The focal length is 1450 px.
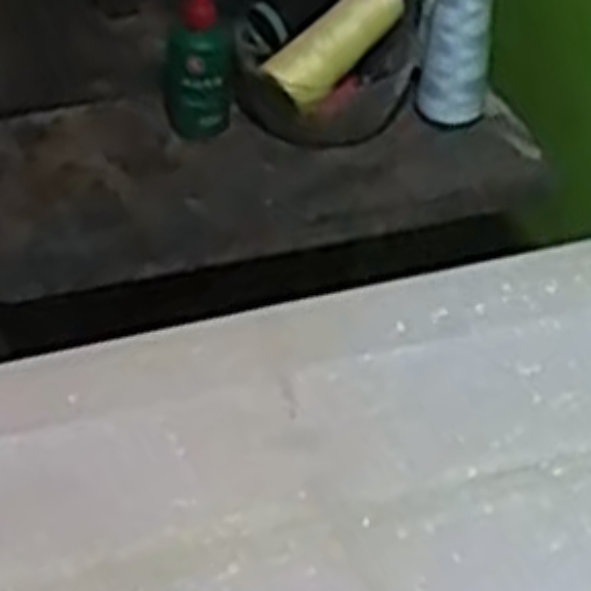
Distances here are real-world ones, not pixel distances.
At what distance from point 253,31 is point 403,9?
0.107 m

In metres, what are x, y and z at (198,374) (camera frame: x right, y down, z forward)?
(-0.054, 0.043, 0.790)

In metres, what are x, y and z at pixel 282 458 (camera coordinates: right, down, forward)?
(-0.007, 0.086, 0.765)

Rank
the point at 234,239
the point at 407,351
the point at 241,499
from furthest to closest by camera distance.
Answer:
the point at 234,239
the point at 407,351
the point at 241,499

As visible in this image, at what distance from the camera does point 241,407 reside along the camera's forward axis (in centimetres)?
77.9

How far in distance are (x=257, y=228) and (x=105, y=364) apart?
0.588 ft

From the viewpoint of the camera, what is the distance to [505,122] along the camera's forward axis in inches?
40.85

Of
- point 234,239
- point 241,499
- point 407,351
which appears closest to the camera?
point 241,499

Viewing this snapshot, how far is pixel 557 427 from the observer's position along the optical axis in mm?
783

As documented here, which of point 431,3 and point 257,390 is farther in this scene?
point 431,3

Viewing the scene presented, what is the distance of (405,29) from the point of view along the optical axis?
100.4 cm

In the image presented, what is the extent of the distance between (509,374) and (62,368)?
24.8 cm

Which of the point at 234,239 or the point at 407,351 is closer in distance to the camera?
the point at 407,351

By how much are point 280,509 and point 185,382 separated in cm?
9.4

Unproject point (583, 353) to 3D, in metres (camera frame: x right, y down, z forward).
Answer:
(0.162, 0.033, 0.823)

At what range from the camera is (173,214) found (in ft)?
3.064

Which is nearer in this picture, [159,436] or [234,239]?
[159,436]

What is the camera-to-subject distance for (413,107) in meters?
1.016

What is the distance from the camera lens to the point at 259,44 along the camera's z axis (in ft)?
3.227

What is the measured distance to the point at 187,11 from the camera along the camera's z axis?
0.948m

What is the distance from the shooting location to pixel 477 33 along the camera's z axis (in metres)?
0.982

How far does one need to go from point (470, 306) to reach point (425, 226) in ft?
0.399

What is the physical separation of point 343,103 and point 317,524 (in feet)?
1.181
